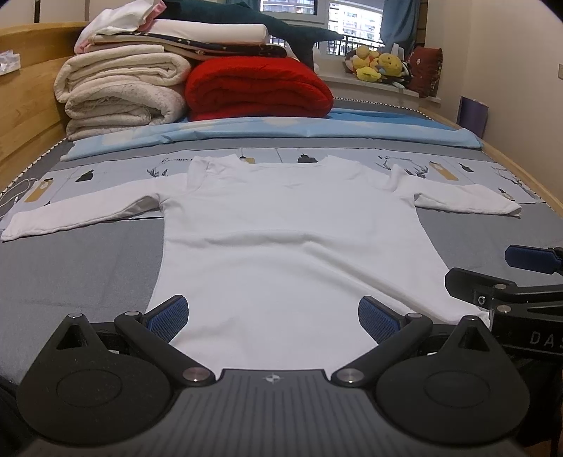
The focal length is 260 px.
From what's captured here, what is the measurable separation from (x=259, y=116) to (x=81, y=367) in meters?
1.026

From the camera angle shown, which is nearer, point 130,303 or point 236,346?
point 236,346

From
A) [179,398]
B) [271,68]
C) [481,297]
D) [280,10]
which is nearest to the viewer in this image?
[179,398]

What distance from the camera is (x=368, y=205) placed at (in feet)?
1.626

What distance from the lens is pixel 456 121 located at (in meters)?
1.326

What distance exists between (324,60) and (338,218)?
1.972m

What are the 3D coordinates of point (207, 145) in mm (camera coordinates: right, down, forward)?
(-201, -270, 734)

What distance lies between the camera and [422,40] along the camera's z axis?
57.18 inches

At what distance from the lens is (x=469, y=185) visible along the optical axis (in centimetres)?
60.3

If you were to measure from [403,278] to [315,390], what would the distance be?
33.9 centimetres

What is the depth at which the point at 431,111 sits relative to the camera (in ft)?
4.723

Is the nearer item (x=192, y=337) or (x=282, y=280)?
(x=192, y=337)

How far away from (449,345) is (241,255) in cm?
33.0

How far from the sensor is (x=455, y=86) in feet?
3.952

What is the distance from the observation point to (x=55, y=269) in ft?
1.066

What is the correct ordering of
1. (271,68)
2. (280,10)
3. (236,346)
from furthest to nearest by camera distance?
(280,10), (271,68), (236,346)

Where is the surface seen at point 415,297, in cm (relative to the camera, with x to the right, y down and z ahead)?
(19.1, 8.4, 31.3)

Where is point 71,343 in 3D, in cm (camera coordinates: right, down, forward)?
(-7.4, 3.9, 6.7)

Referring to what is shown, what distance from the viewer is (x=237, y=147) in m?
0.721

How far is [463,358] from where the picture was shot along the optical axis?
0.186ft

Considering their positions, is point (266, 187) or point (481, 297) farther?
point (266, 187)

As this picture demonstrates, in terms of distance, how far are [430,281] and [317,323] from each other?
0.192 meters

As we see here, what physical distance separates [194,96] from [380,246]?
837mm
